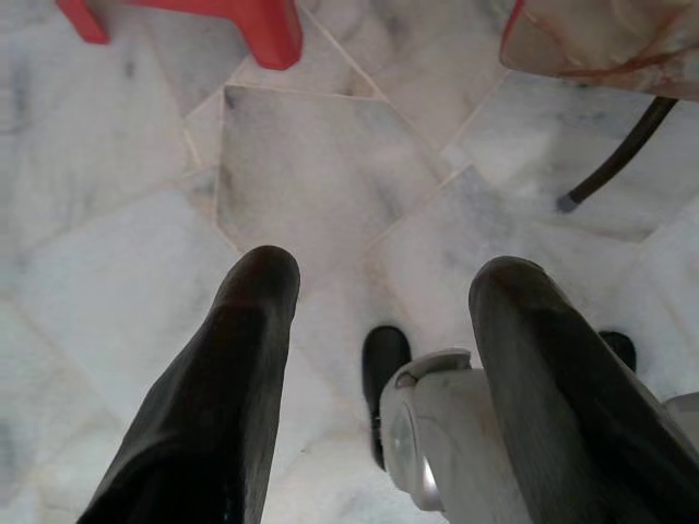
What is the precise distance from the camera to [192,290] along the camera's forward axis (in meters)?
0.658

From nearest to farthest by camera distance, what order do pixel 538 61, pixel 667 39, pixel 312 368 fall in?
pixel 667 39 < pixel 538 61 < pixel 312 368

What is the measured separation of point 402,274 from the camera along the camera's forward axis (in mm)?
652

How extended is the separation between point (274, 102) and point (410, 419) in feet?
1.766

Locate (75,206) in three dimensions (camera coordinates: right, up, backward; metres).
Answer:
(-0.413, 0.078, -0.673)

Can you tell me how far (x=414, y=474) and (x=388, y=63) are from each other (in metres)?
0.586

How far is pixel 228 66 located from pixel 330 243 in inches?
12.33

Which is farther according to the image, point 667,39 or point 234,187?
point 234,187

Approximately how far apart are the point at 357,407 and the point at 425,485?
39.0 cm

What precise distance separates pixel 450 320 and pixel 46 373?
0.602m

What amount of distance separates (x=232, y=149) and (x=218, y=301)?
0.629 meters

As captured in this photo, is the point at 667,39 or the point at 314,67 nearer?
the point at 667,39

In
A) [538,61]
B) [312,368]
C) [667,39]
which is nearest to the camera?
[667,39]

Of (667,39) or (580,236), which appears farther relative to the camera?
(580,236)

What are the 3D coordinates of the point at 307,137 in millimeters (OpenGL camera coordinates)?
(-63, 183, -668)

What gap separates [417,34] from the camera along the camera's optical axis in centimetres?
67.5

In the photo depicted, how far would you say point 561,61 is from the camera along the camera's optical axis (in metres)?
0.378

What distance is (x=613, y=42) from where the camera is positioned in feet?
1.118

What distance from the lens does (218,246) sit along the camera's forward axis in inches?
25.98

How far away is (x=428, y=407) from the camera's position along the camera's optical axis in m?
0.258

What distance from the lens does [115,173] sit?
673mm

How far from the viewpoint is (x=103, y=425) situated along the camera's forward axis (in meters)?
0.652

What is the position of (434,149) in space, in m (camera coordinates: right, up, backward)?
(0.126, 0.164, -0.663)
